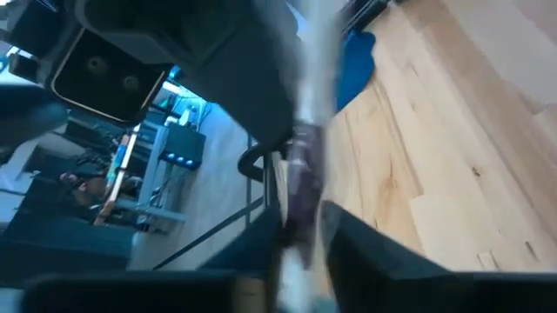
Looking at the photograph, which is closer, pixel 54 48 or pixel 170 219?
pixel 54 48

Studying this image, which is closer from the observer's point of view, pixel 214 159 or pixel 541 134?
pixel 541 134

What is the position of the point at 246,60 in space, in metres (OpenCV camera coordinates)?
(-0.010, -0.029, 0.083)

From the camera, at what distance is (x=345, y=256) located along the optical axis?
0.078m

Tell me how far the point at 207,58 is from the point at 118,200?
3.662 meters

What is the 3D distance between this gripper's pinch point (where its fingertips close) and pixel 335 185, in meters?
0.310

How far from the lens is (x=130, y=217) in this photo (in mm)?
3609

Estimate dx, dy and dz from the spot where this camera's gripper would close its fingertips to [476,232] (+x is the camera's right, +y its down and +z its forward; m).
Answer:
(0.164, 0.046, 0.138)

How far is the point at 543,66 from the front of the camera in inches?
9.87

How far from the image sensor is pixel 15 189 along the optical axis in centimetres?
320.2

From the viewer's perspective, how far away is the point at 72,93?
0.426 ft

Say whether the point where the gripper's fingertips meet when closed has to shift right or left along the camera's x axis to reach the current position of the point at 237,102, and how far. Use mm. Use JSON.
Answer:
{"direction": "left", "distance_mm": 23}

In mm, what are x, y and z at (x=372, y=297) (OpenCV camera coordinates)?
(20, 31, 63)

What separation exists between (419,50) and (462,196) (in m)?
0.207

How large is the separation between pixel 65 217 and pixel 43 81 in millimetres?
4293

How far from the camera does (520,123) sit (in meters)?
0.250

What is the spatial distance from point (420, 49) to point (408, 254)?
381 mm

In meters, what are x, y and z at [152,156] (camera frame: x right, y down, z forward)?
(-1.554, -0.028, 3.423)

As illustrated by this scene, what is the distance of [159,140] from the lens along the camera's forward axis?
11.398 ft

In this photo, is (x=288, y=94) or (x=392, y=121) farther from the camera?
(x=392, y=121)

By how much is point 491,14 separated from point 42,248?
174.03 inches

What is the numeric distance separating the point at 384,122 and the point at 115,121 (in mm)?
325

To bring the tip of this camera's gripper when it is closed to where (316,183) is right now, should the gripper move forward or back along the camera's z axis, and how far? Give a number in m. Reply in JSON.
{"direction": "back", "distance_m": 0.024}

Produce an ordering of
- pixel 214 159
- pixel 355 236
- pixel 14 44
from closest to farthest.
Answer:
pixel 355 236 < pixel 14 44 < pixel 214 159

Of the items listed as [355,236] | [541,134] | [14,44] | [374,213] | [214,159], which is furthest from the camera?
[214,159]

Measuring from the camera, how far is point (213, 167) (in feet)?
10.426

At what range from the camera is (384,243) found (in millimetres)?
71
